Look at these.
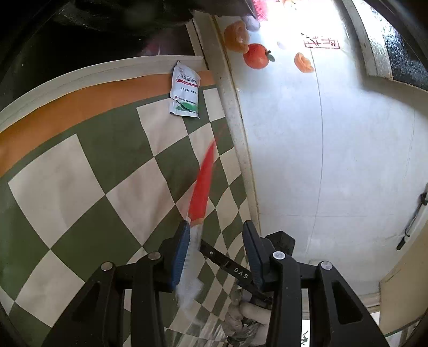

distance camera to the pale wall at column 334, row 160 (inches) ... 13.2
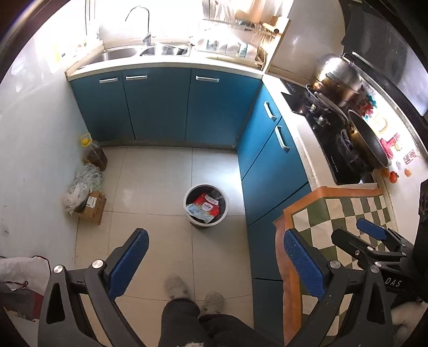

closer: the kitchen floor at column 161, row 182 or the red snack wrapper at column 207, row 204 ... red snack wrapper
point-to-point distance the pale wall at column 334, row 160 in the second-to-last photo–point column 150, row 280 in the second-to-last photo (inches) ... 17.3
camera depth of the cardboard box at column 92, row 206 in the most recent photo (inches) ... 32.4
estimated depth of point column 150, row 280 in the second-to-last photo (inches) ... 2.2
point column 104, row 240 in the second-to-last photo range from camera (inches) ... 5.2
